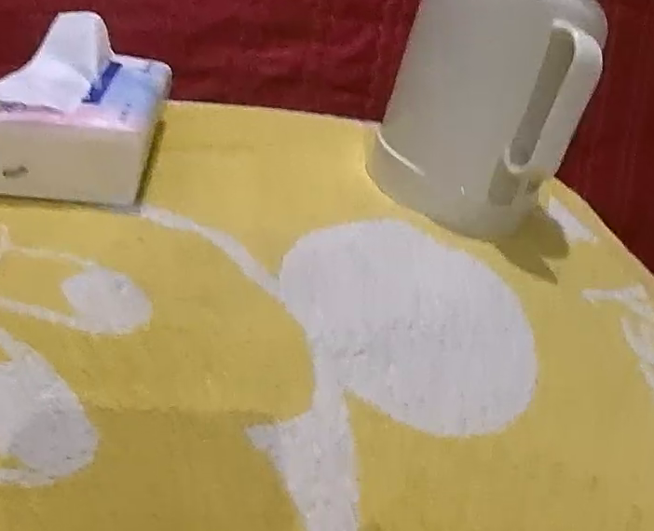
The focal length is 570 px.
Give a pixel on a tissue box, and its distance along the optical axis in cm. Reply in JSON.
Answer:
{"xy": [76, 123], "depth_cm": 27.5}

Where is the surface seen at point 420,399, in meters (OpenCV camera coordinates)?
(0.040, 0.055, 0.234)

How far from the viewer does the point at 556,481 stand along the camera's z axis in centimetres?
21.5

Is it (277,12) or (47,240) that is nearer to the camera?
(47,240)

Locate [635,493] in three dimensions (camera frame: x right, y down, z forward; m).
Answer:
(0.145, 0.096, 0.221)

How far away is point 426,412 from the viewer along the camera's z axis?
0.750 feet

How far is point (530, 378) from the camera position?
0.266 m

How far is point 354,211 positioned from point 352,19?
0.570m

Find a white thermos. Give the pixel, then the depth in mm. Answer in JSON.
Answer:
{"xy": [510, 62], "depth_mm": 322}

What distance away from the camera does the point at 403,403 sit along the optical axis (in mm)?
229

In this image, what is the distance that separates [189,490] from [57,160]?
0.198m

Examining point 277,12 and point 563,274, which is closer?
point 563,274

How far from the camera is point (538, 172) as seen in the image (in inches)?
13.47

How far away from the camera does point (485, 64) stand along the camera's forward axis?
0.329 metres

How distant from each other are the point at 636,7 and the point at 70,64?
3.345 ft

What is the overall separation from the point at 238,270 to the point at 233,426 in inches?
3.66

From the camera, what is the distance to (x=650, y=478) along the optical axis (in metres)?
0.231

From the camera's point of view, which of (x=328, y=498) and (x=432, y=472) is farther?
(x=432, y=472)

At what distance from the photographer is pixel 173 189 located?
329 mm
